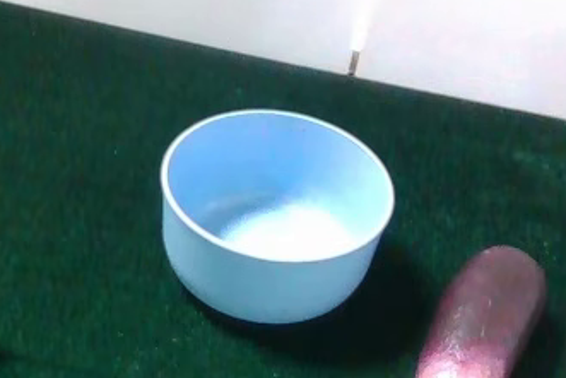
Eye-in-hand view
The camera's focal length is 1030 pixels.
Prompt: Looking at the picture, what's the actual width of the bowl at (279, 202)? Report lengths in centimetres. Roughly is fine.
Response: 11 cm.

Prompt: Camera distance of the bowl at (279, 202)? Report lengths in centimetres. Roughly is fine.
Response: 57 cm.

